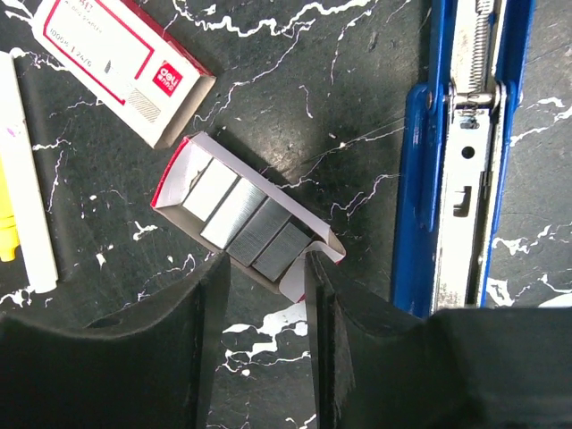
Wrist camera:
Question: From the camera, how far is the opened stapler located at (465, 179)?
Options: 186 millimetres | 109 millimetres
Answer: 109 millimetres

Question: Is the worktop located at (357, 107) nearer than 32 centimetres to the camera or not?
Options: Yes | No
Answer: Yes

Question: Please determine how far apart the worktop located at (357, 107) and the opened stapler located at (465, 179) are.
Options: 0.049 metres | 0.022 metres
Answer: 0.049 metres

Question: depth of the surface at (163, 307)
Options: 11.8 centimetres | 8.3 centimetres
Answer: 8.3 centimetres

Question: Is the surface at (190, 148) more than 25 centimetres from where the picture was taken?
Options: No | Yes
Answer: No

